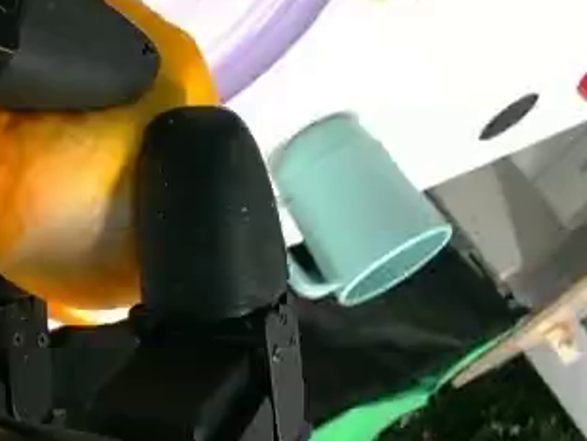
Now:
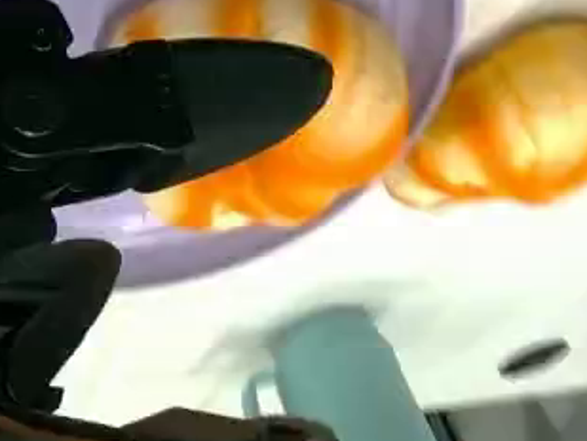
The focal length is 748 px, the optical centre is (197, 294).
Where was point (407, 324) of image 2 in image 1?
[389, 115]
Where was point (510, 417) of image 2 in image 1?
[484, 178]
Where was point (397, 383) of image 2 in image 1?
[393, 173]
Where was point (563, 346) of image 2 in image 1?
[535, 100]
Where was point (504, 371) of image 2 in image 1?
[484, 137]
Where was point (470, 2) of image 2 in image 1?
out of view
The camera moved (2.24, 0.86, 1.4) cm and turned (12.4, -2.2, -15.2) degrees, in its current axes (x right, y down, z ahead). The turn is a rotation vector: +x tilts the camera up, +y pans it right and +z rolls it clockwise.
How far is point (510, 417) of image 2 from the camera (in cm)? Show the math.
Same point in image 1: (484, 178)
Lens distortion: small
With the camera's turn undone = (484, 178) rotated by (-12.4, 2.2, 15.2) degrees = (517, 423)
Parallax in x = 517 - 510 = 7 px, too small to triangulate
Depth ≈ 186.4 cm
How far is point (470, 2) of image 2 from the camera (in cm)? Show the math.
Same point in image 1: out of view, so can't triangulate
Depth ≈ 25.8 cm
